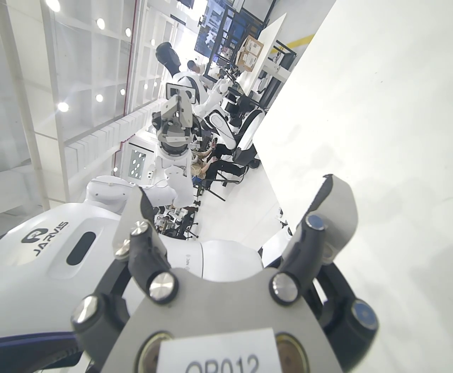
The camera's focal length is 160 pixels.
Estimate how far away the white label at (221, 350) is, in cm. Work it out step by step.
True span ≈ 3.3 cm
Edges: (159, 350), (277, 350)
Span in the image = 277 − 159 = 118 px
Depth = focal length × true span / span in the image = 160 × 3.3 / 118 = 4.5 cm
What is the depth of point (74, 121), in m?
3.441
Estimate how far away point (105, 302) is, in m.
0.064
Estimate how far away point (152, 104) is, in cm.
510.4
